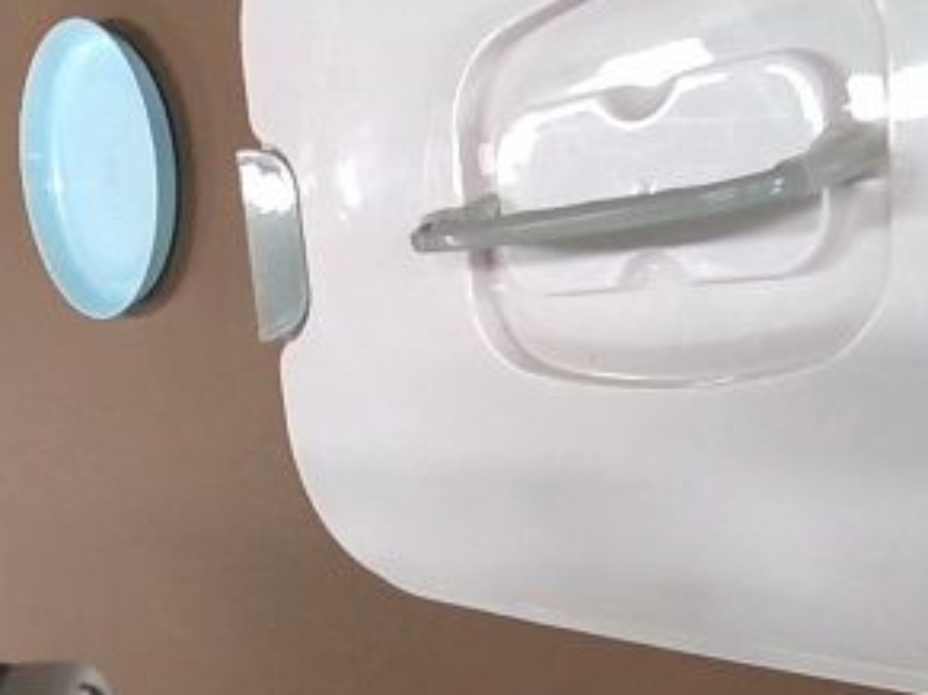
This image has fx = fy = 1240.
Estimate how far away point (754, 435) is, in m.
0.29
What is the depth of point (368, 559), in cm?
41.8
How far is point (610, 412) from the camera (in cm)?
32.6
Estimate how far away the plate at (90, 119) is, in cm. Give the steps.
Physical span ≈ 18.4 cm
Edge pixels: (88, 22), (110, 317)
Span in the image = √((110 − 88)² + (317 − 22)²) = 296 px
Depth = focal length × physical span ÷ span in the image = 1240 × 18.4 ÷ 296 = 77.1 cm
